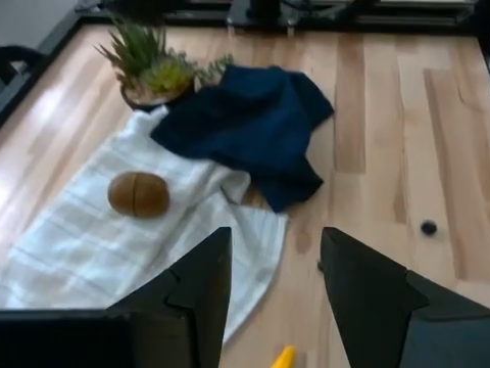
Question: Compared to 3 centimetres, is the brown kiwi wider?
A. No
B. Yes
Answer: B. Yes

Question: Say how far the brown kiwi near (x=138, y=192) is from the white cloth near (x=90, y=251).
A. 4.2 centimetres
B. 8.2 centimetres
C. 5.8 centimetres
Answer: B. 8.2 centimetres

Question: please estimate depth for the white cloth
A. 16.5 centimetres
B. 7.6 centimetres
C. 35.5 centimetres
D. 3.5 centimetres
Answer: C. 35.5 centimetres

